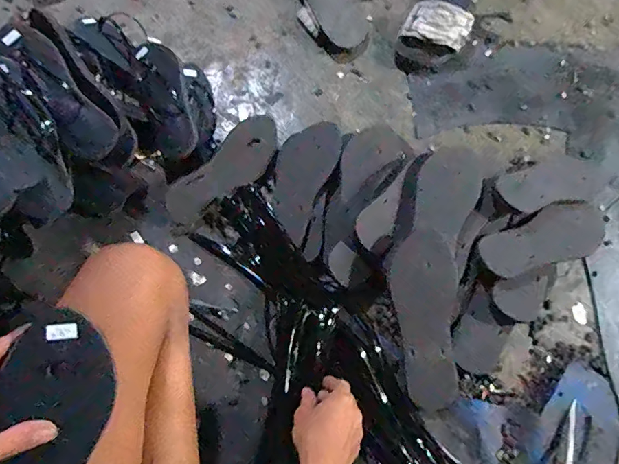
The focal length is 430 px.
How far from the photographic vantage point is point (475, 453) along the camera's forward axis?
23.18 inches

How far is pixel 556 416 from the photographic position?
24.28 inches

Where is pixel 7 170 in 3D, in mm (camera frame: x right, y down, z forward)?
(-373, -76, 507)

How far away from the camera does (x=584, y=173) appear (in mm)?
783

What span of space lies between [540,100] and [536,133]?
0.239ft

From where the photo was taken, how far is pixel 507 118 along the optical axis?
2.671 feet

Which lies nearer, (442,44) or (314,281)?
(314,281)

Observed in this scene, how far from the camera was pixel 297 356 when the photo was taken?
0.599 metres

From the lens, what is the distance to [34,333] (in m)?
0.359

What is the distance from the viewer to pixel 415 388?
23.98 inches

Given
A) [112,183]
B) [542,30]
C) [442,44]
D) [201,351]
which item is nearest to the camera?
[201,351]

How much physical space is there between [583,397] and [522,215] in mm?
269

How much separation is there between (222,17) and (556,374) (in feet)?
2.810

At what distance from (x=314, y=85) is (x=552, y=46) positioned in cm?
47.9

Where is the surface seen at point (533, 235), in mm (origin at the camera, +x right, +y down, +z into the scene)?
(339, 6, 689)

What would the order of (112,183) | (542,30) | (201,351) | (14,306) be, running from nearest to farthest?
1. (14,306)
2. (201,351)
3. (112,183)
4. (542,30)

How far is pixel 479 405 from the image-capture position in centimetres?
61.4

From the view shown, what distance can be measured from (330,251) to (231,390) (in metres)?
0.241

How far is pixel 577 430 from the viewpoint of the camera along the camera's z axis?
612mm

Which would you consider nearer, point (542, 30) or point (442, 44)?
point (442, 44)

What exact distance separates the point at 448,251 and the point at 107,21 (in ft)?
2.364

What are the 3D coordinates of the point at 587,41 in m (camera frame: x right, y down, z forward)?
(0.547, -0.377, 0.902)

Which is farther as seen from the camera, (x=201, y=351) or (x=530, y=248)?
(x=530, y=248)
